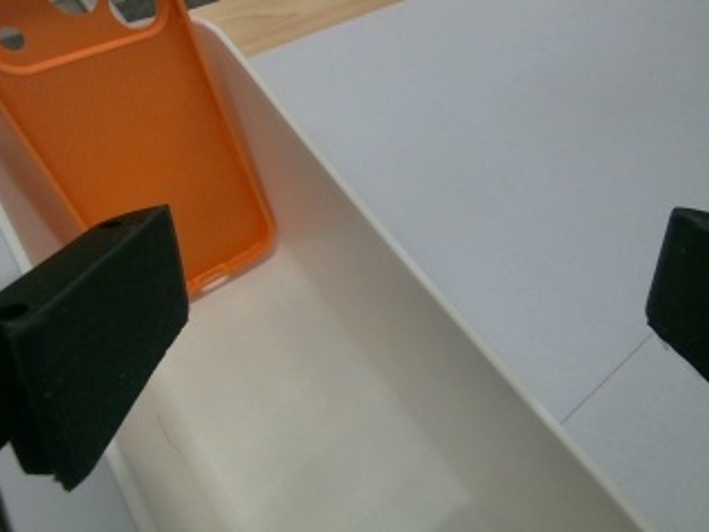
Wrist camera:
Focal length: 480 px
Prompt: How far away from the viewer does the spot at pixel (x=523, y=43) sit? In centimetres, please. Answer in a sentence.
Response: The estimated depth of the spot at pixel (x=523, y=43) from the camera is 36.6 cm.

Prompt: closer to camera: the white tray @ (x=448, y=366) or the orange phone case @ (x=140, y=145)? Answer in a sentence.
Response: Looking at the white tray @ (x=448, y=366) and the orange phone case @ (x=140, y=145), what sits nearer the lens is the white tray.

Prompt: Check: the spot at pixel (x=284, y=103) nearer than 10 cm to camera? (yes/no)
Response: No

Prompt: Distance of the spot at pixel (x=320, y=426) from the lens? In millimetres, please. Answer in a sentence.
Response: Relative to the camera, the spot at pixel (x=320, y=426) sits at a depth of 209 mm.

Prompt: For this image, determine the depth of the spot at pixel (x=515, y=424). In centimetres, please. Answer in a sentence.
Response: The spot at pixel (x=515, y=424) has a depth from the camera of 13.8 cm.

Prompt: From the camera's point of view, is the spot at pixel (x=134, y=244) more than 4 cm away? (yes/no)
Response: Yes

